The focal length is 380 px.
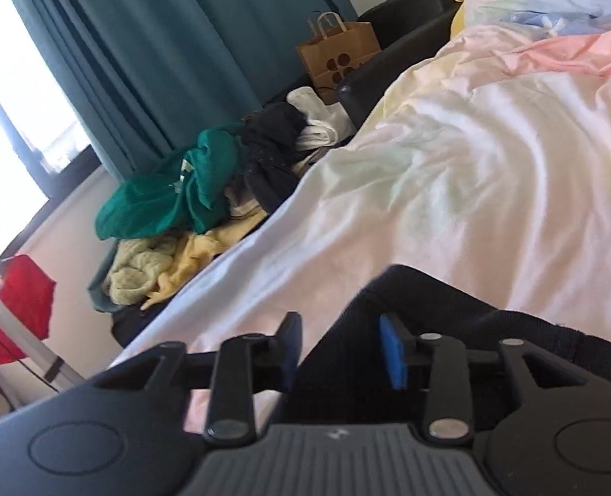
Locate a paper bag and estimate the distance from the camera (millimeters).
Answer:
(337, 52), 1239 millimeters

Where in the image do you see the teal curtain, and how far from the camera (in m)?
(132, 19), 1.107 m

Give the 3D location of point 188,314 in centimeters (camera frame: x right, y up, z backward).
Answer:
(-10.9, -6.2, -33.6)

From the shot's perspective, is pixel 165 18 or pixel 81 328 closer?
pixel 165 18

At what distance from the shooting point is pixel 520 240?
0.702ft

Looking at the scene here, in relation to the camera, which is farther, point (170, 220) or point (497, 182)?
point (170, 220)

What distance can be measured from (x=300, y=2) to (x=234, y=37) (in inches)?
14.23

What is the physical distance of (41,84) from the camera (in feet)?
3.81

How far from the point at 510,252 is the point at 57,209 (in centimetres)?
153.2

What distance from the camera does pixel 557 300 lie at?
0.556ft

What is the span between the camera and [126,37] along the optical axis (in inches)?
43.89

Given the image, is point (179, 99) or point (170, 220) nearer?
point (170, 220)

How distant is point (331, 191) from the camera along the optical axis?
0.35 meters

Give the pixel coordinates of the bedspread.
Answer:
(511, 171)

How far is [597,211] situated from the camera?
0.19 m

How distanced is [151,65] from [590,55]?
133.9cm

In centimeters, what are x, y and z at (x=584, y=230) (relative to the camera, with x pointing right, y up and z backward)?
(17.1, 0.9, -18.5)

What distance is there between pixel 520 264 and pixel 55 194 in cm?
158.5

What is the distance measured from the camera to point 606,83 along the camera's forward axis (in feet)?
0.86

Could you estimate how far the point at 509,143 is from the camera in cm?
28.0
